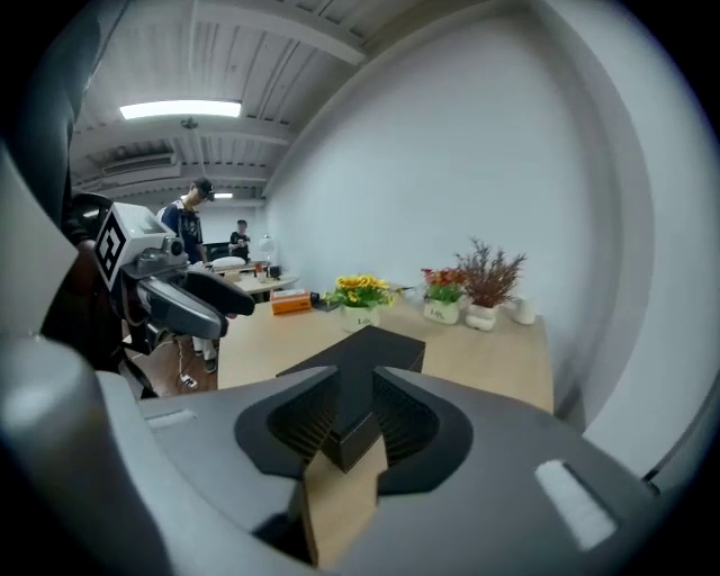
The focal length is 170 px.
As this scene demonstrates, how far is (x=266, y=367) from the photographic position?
0.326m

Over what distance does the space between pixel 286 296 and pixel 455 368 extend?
598 mm

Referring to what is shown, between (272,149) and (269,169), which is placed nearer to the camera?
(272,149)

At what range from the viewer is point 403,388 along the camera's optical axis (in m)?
0.078

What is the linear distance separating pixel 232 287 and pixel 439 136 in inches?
42.87

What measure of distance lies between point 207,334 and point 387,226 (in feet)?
3.615

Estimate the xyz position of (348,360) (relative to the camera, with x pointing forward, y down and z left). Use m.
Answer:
(0.230, 0.110, 0.017)

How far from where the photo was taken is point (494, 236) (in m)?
0.607

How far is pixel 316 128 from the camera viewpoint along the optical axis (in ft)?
5.291

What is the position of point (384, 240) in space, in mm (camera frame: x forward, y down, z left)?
(1127, -295, -161)

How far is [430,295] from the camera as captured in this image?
542 mm

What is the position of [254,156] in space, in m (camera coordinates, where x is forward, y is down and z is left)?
(2.779, -2.700, 2.247)

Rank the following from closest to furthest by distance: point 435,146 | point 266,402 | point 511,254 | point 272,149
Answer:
point 266,402 → point 511,254 → point 435,146 → point 272,149

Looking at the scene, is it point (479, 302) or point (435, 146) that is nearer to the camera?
point (479, 302)

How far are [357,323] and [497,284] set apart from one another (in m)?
0.412

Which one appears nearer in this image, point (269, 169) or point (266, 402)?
point (266, 402)

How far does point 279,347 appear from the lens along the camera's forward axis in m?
0.406

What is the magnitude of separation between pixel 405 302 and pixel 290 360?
0.523m

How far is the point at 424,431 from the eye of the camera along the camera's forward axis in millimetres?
61

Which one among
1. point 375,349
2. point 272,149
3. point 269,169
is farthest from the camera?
point 269,169

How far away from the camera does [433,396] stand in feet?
0.220

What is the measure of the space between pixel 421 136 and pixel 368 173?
1.559 ft

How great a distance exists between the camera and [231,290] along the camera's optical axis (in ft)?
0.582
